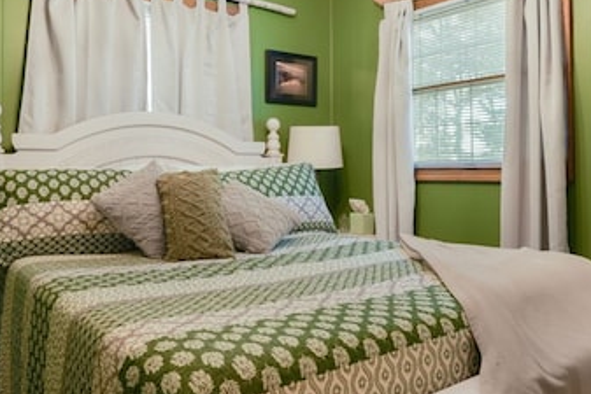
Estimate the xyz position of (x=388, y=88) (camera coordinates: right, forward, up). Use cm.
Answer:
(59, 355, 69)

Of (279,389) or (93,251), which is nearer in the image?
(279,389)

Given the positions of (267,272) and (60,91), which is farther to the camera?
(60,91)

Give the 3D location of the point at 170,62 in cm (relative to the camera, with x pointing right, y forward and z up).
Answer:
(-72, 330, 79)

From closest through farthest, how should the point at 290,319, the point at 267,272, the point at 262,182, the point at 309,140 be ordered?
the point at 290,319 < the point at 267,272 < the point at 262,182 < the point at 309,140

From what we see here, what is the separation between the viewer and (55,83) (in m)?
2.98

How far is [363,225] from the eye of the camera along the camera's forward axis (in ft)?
11.8

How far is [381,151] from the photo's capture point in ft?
11.8

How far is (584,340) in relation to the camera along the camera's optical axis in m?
1.43

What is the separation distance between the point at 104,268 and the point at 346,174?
2.25m

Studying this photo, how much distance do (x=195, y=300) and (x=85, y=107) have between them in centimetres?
187

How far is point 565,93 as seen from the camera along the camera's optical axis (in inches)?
105

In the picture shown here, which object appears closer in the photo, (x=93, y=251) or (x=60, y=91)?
(x=93, y=251)

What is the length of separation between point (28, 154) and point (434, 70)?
2.28m

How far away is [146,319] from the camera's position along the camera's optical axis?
1.36 m

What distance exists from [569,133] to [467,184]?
2.21 feet

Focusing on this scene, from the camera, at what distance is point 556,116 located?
2.64 metres

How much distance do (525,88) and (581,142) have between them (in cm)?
39

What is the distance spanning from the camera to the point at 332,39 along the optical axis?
4065 millimetres

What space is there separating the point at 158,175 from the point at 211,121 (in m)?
1.01

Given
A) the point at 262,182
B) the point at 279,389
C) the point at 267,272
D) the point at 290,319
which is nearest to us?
the point at 279,389

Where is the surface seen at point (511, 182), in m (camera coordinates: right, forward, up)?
(1.09, 2.85, 0.07)

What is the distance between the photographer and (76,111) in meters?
3.00
